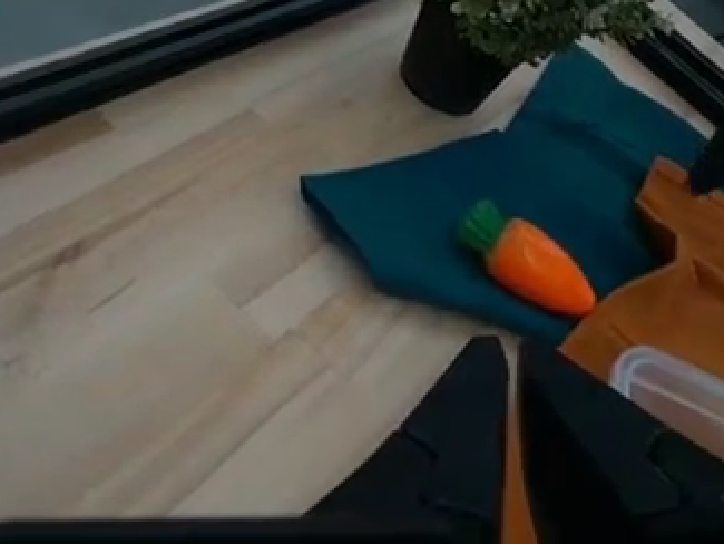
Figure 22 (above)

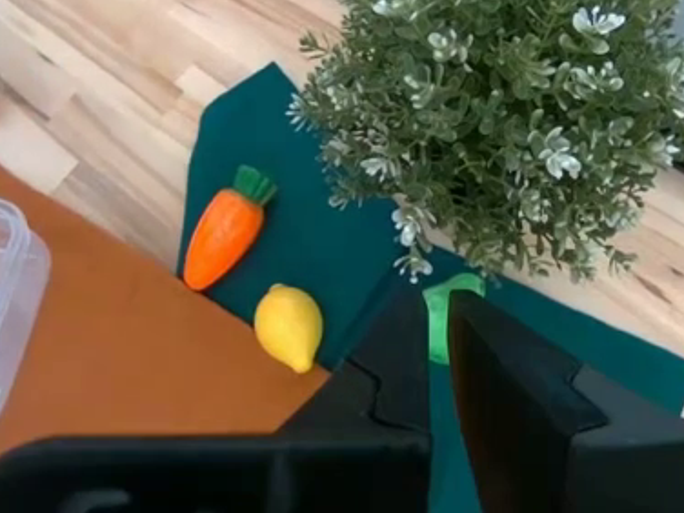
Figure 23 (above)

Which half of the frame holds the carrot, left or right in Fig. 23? left
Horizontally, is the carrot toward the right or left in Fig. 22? right
